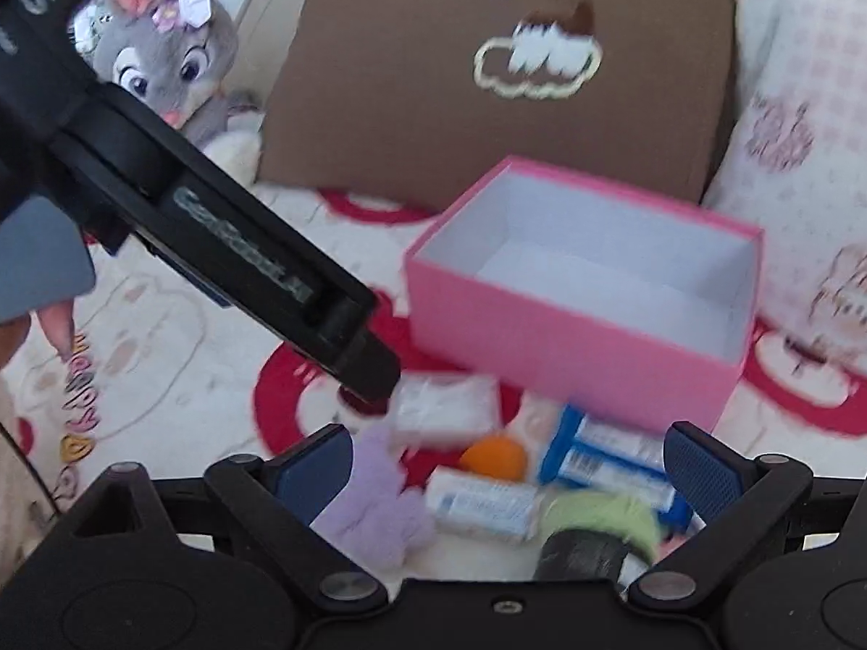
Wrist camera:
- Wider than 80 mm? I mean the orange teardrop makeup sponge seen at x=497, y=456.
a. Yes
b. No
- b.
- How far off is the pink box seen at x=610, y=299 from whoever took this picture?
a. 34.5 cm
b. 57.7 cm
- b.
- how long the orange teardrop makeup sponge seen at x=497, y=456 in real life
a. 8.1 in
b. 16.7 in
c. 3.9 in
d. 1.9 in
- d.
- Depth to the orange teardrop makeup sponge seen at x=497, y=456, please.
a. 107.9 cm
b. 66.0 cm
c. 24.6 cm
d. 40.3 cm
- d.
